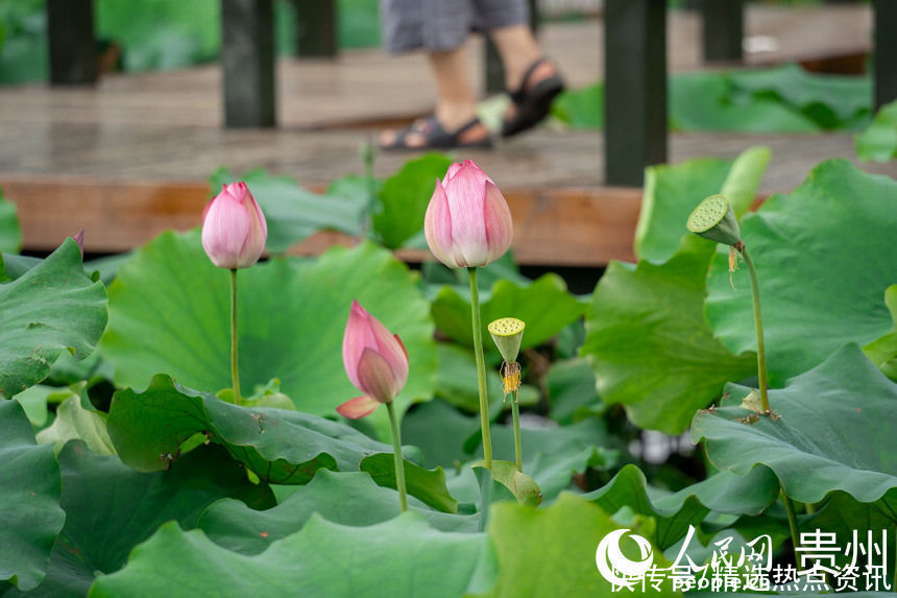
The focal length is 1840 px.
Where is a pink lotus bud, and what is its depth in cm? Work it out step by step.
Location: (371, 362)
Opposite edges: (356, 301), (373, 409)
Apparent span = √((373 - 356)² + (409 - 301)²) = 109 px
Real span ≈ 9.5 cm
Depth = focal length · real span / apparent span = 1840 · 9.5 / 109 = 160.4 cm
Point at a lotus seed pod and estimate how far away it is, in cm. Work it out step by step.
Location: (716, 220)
Opposite edges: (695, 208), (741, 239)
Apparent span = √((741 - 695)² + (239 - 208)²) = 55 px
Real span ≈ 5.3 cm
Depth = focal length · real span / apparent span = 1840 · 5.3 / 55 = 177.3 cm
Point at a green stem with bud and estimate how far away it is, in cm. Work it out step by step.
Location: (482, 401)
Opposite edges: (474, 267), (484, 528)
Apparent span = √((484 - 474)² + (528 - 267)²) = 261 px
Real span ≈ 23.9 cm
Depth = focal length · real span / apparent span = 1840 · 23.9 / 261 = 168.5 cm
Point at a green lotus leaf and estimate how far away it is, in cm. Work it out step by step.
Location: (307, 563)
Opposite edges: (94, 584), (488, 550)
Apparent span = √((488 - 94)² + (584 - 550)²) = 395 px
Real span ≈ 32.4 cm
Depth = focal length · real span / apparent span = 1840 · 32.4 / 395 = 150.9 cm
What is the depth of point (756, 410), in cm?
188.0
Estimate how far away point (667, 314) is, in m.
2.502
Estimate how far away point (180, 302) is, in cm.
257.2
